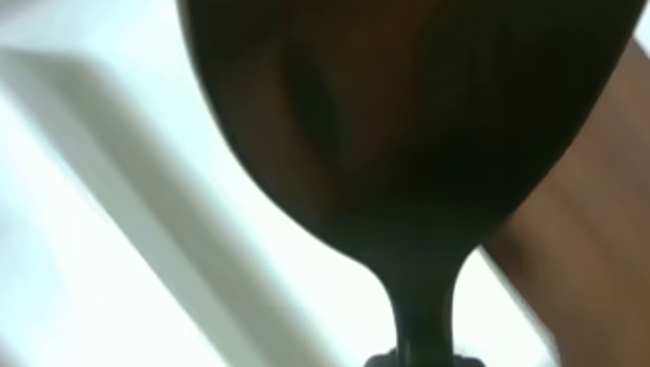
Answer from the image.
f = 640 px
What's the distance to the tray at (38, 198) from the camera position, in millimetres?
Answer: 301
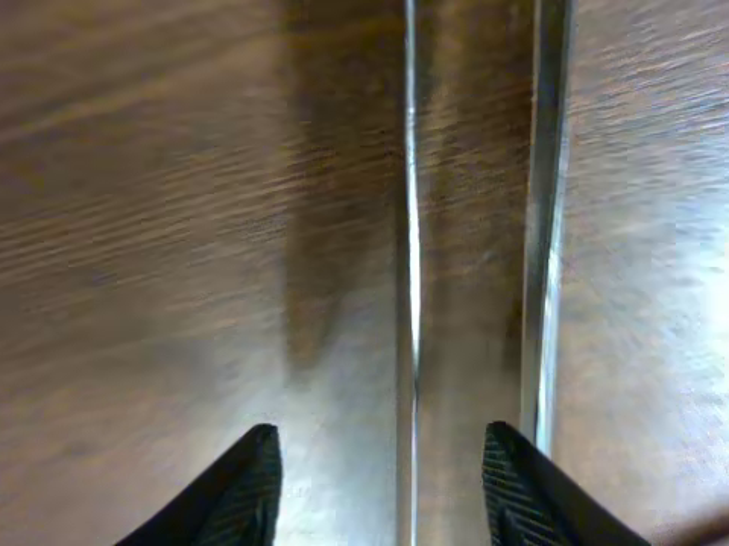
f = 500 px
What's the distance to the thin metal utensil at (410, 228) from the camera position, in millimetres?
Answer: 87
